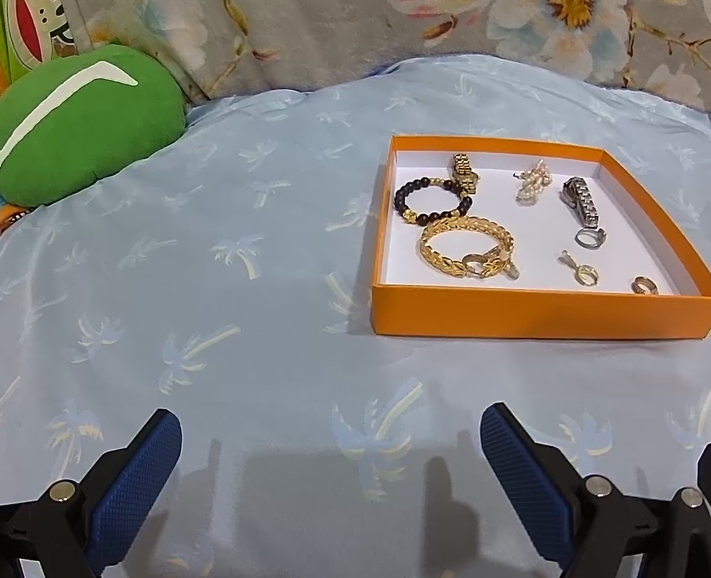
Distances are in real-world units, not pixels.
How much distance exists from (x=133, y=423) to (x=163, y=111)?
50.1 centimetres

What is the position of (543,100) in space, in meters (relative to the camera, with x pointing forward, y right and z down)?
(0.386, 0.234, -0.231)

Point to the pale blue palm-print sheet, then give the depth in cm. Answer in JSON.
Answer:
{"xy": [216, 281], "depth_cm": 23.1}

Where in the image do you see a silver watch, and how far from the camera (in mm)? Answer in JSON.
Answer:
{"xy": [584, 206], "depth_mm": 246}

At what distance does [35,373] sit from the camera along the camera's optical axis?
0.574ft

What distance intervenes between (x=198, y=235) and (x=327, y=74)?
0.375m

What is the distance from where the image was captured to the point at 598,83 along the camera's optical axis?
0.428 m

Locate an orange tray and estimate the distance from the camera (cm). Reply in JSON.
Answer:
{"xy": [545, 319], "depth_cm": 16.4}

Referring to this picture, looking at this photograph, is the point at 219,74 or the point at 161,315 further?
the point at 219,74

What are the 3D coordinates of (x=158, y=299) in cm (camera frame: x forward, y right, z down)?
(22.2, -12.6, 0.6)

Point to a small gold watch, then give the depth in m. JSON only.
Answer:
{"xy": [465, 173], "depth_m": 0.300}

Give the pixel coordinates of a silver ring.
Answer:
(590, 237)

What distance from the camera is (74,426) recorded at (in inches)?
5.83

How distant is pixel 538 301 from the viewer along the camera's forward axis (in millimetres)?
158

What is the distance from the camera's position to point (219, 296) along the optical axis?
0.219m

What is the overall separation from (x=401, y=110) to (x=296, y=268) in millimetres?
292

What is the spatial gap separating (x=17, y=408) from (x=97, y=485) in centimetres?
18.0

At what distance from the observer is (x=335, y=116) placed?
42.5cm

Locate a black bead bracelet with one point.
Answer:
(430, 201)

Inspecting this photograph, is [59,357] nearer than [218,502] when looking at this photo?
No

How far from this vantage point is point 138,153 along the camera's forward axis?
1.490 ft

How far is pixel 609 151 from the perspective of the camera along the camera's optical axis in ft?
1.093

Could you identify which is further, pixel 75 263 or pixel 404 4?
pixel 404 4
